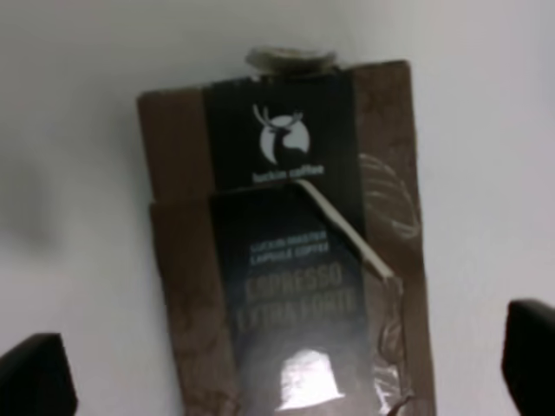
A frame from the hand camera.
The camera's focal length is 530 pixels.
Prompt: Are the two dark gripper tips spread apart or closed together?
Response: They are spread apart.

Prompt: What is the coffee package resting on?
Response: a plain pale surface

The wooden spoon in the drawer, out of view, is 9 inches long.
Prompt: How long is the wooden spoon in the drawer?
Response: The wooden spoon is 9 inches long.

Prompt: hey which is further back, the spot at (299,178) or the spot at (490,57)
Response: The spot at (490,57).

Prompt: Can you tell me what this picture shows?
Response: A slightly blurry close-up shows a dark brown and black luckin coffee package on a pale surface, with dark gripper tips at the lower left and right edges.

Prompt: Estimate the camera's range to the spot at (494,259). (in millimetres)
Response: 163 mm.

